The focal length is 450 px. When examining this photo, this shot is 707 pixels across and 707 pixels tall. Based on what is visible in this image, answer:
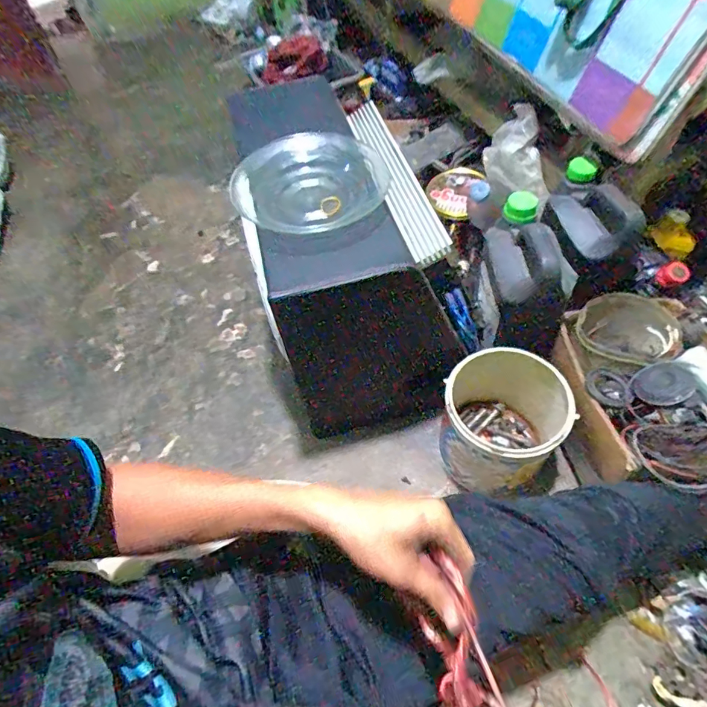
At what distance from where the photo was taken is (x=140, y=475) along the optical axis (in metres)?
0.389

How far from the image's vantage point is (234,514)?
0.372 m

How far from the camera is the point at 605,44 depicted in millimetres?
643

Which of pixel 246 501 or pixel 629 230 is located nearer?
pixel 246 501

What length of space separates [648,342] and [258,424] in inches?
28.19

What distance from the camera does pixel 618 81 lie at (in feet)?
2.103

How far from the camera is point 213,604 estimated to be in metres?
0.393

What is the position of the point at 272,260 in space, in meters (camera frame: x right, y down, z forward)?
(-0.102, -0.117, 0.563)

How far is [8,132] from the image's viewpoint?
53.56 inches

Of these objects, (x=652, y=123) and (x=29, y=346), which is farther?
(x=29, y=346)

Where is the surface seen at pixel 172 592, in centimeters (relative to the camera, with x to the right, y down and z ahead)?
(-15.5, 20.6, 38.5)

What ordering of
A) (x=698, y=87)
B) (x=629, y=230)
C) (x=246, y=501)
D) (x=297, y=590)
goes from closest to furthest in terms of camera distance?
1. (x=246, y=501)
2. (x=297, y=590)
3. (x=698, y=87)
4. (x=629, y=230)

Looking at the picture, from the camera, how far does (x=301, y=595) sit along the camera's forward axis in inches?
16.43

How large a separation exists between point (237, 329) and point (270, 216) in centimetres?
45.4

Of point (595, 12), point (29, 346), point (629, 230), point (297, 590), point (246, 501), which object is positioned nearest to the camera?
point (246, 501)

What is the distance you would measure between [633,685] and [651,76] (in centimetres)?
81.6

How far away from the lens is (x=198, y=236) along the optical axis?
1261 mm

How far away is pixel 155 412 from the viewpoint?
937 mm

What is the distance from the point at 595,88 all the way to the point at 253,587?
31.93 inches

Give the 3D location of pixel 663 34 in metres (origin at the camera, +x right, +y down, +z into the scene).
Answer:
(0.405, -0.417, 0.585)

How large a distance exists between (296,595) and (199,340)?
735 millimetres

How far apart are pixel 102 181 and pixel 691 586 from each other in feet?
5.330

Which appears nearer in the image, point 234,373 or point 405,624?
point 405,624
